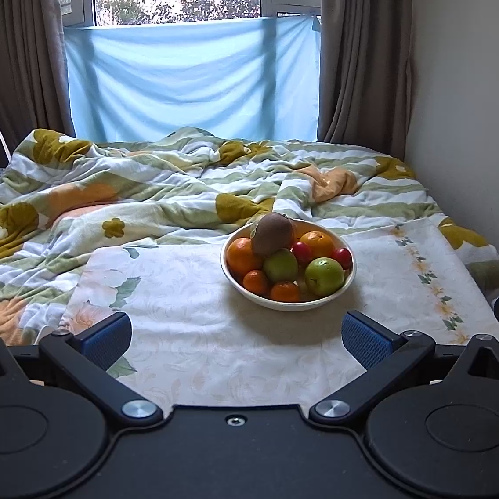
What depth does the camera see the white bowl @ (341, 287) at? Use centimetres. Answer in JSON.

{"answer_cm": 41.0}

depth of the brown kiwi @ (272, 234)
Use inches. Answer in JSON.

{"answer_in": 16.8}

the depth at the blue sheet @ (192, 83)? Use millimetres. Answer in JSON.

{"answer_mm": 1478}

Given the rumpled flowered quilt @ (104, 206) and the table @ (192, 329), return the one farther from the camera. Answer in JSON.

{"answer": "rumpled flowered quilt"}

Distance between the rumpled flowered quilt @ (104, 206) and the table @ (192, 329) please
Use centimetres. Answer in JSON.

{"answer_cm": 65.4}

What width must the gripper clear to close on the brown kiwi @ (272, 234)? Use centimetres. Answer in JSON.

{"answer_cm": 6.0}

